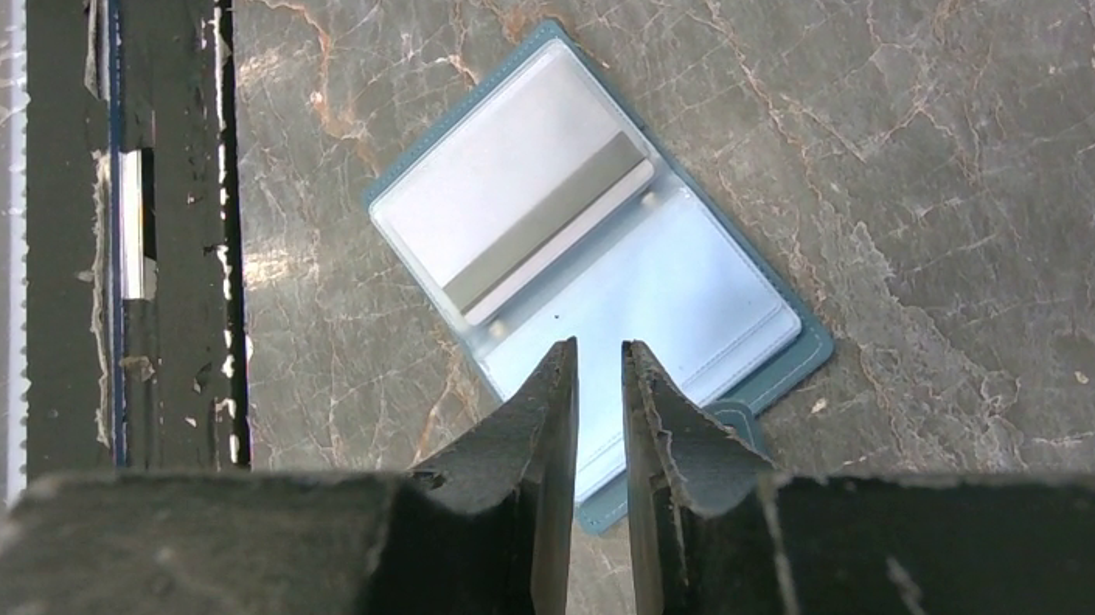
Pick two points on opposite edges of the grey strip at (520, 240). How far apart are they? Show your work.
Real size ≈ 8.4 cm
Edge pixels: (452, 300), (633, 144)
Size in pixels = √((633 - 452)² + (300 - 144)²) = 239 px
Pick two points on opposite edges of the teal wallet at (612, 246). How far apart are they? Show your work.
Real size ≈ 10.0 cm
Edge pixels: (471, 358), (694, 183)
Size in pixels = √((694 - 471)² + (358 - 183)²) = 283 px
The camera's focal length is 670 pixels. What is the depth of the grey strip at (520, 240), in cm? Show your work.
Distance = focal length × real size / size in pixels = 670 × 8.4 / 239 = 23.5 cm
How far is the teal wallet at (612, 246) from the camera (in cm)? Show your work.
Distance = focal length × real size / size in pixels = 670 × 10.0 / 283 = 23.7 cm
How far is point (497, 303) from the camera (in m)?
0.24
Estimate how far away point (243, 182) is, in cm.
29.0
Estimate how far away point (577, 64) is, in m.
0.23
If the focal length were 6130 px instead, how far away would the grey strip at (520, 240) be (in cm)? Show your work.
Distance = focal length × real size / size in pixels = 6130 × 8.4 / 239 = 215.4 cm
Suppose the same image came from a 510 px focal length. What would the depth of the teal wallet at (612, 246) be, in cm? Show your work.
Distance = focal length × real size / size in pixels = 510 × 10.0 / 283 = 18.0 cm
